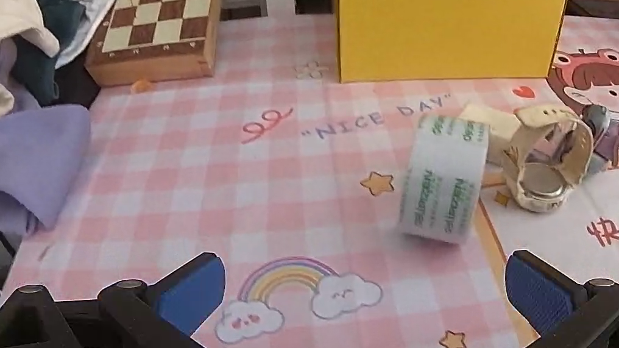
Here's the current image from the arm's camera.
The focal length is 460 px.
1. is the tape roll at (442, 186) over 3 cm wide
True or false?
true
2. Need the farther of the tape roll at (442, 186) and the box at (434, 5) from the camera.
the box
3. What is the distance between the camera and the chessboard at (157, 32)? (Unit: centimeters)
44.7 cm
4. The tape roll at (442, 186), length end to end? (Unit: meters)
0.076 m
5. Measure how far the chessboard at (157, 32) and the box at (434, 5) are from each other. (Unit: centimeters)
29.4 cm
